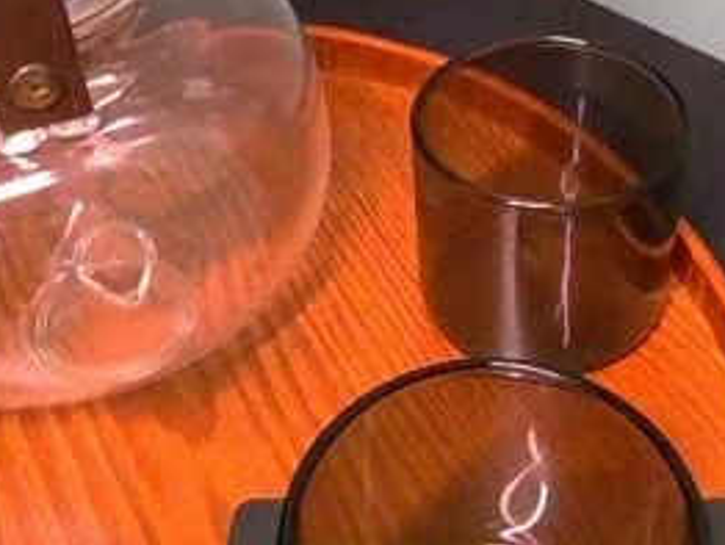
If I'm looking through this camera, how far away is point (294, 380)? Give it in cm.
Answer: Roughly 28.4 centimetres from the viewpoint.
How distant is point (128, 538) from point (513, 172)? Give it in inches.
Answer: My estimate is 5.2 inches.
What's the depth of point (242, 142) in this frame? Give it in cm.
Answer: Roughly 26.0 centimetres from the viewpoint.
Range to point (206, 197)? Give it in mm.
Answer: Estimated at 254 millimetres.
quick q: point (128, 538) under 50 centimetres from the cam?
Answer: Yes.
